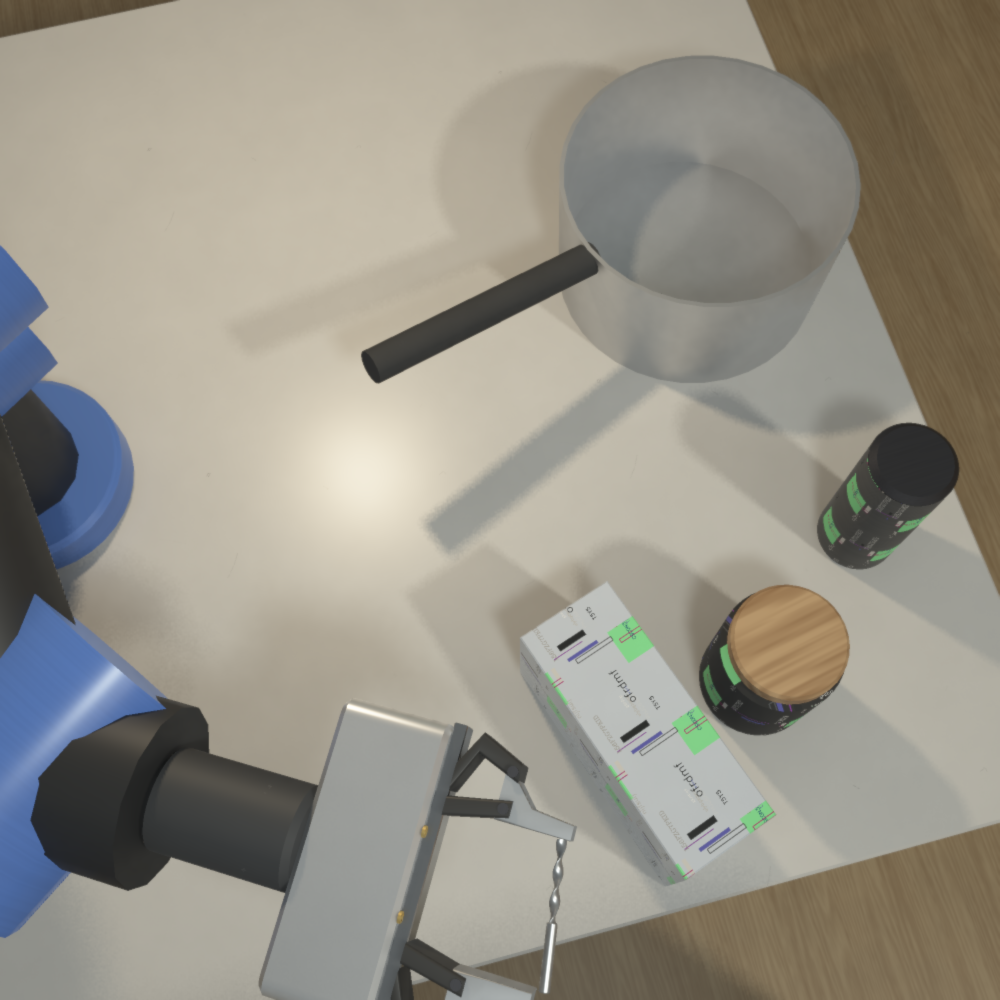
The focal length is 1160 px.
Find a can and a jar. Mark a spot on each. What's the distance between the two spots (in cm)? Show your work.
Can: at (887, 495), depth: about 67.5 cm
Jar: at (774, 659), depth: about 65.9 cm
Offset across the image: about 11.7 cm
Depth offset = 67.5 - 65.9 = 1.6 cm
Straight-line distance = sqrt(offset across the image^2 + depth offset^2) = sqrt(11.7^2 + 1.6^2) = 11.8 cm
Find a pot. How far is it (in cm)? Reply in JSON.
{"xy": [680, 224], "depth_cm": 88.9}
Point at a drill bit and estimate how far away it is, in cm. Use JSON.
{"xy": [552, 924], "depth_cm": 46.0}
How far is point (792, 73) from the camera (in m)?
1.712
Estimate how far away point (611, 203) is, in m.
0.896
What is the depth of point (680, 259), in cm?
87.8
